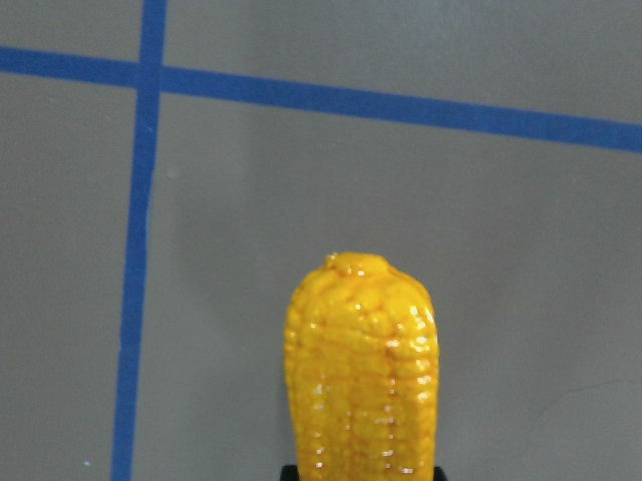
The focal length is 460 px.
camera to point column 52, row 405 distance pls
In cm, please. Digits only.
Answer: 21.4
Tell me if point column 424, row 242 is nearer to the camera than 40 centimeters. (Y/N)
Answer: Y
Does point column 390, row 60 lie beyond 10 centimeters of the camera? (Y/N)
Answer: Y
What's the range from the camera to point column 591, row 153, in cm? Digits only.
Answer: 17.9
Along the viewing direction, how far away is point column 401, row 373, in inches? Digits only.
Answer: 5.4
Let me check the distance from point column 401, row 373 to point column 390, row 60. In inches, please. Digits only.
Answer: 4.6
